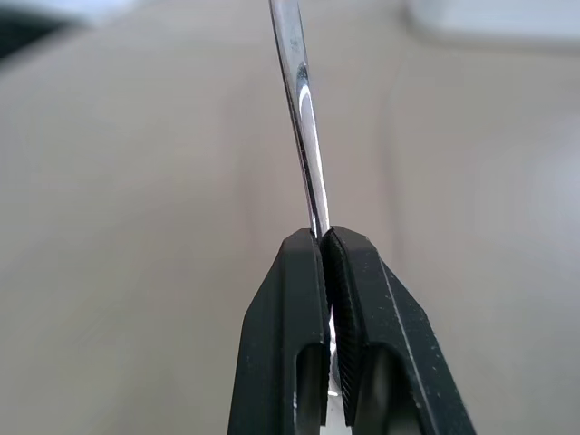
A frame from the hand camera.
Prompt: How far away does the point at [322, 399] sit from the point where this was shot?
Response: 6.4 centimetres

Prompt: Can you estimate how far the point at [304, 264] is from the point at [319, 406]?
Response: 2.6 centimetres

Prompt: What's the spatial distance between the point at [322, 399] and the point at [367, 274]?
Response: 2.4 centimetres

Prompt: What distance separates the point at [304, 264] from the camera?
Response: 7.3 centimetres

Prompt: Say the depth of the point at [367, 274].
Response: 7.1 centimetres

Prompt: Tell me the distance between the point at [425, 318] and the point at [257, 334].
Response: 3.0 centimetres

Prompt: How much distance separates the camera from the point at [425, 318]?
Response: 6.5 centimetres

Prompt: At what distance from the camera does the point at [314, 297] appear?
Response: 6.7 centimetres

